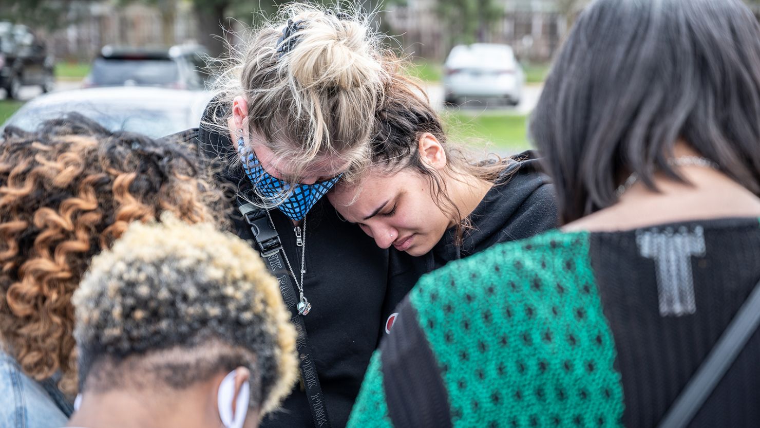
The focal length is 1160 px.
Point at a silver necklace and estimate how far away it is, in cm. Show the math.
Pixel: (299, 284)
Edge pixels: (268, 210), (305, 315)
Span in the image = sqrt((305 - 268)^2 + (315 - 210)^2) = 111 px
True span: about 15.6 cm
Depth = focal length * true span / span in the image = 1160 * 15.6 / 111 = 163.0 cm
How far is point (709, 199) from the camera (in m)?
1.137
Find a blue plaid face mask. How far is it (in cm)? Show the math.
Pixel: (282, 188)
Edge pixels: (238, 151), (314, 204)
Span in the image = sqrt((314 - 238)^2 + (204 - 151)^2) = 93 px
True span: about 12.9 cm
Depth = focal length * true span / span in the image = 1160 * 12.9 / 93 = 160.9 cm
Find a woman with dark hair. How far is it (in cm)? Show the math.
Pixel: (439, 192)
Edge pixels: (355, 174), (553, 226)
Span in the image = sqrt((553 - 355)^2 + (226 - 174)^2) = 205 px
True span: about 30.5 cm
Depth = focal length * true span / span in the image = 1160 * 30.5 / 205 = 172.6 cm
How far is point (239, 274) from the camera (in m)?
1.159
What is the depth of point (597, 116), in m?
1.157
